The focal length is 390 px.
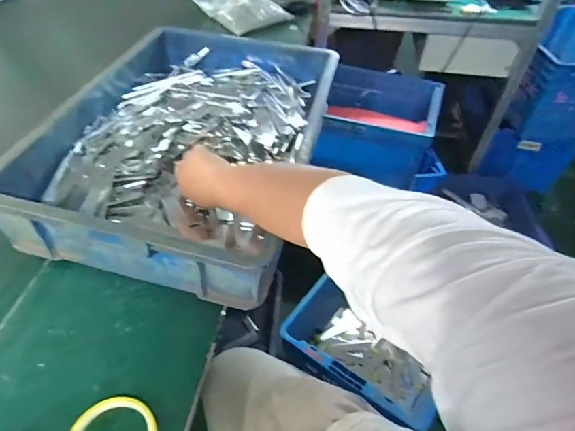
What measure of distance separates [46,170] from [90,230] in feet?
0.672

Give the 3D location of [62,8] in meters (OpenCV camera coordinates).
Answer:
(-0.967, -0.887, 1.678)

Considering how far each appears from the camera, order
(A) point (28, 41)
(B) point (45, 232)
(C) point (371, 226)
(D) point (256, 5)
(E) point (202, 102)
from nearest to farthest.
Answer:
(C) point (371, 226)
(B) point (45, 232)
(E) point (202, 102)
(D) point (256, 5)
(A) point (28, 41)

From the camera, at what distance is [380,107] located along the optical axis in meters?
1.546

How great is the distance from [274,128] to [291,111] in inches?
2.89

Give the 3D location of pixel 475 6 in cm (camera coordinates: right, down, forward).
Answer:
(64.7, -72.0, 141.8)

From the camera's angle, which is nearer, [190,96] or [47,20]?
[190,96]

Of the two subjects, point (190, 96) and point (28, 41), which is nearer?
point (190, 96)

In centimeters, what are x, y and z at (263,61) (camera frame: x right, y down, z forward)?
(-5.5, -34.9, 90.4)

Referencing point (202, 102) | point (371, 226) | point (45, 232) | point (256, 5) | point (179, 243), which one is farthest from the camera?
point (256, 5)

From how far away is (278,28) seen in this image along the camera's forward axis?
1.301 m

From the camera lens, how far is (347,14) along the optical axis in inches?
57.37

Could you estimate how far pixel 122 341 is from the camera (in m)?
0.512

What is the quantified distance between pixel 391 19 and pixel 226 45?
0.988 metres

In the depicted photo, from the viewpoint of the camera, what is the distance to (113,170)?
66.2 cm

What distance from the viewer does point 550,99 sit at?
161.0 centimetres

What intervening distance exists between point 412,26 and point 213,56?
101.0 centimetres

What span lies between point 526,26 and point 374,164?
0.619 metres

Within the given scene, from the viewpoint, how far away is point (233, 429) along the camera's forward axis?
60.9cm

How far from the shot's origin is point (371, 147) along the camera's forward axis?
132.0cm

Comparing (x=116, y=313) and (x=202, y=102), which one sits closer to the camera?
(x=116, y=313)

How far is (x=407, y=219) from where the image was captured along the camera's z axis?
0.306 m

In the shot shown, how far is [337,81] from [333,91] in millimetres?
47
